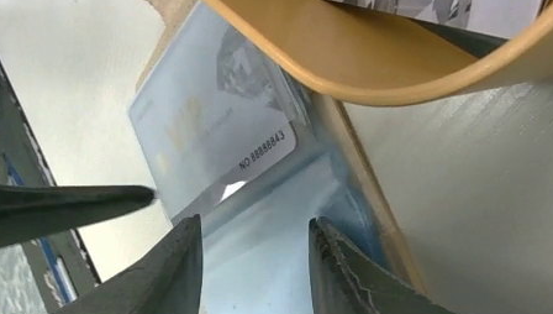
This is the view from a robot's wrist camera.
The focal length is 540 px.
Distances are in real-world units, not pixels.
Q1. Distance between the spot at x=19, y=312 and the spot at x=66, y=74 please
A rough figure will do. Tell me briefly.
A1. That's roughly 31 cm.

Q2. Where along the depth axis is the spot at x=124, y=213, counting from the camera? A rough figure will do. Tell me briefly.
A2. The camera is 18 cm from the spot at x=124, y=213.

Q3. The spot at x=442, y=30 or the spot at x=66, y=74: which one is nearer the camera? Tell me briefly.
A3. The closer one is the spot at x=442, y=30.

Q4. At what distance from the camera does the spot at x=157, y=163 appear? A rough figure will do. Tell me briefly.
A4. The camera is 21 cm from the spot at x=157, y=163.

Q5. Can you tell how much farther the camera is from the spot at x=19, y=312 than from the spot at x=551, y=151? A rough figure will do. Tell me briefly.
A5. Estimated 40 cm.

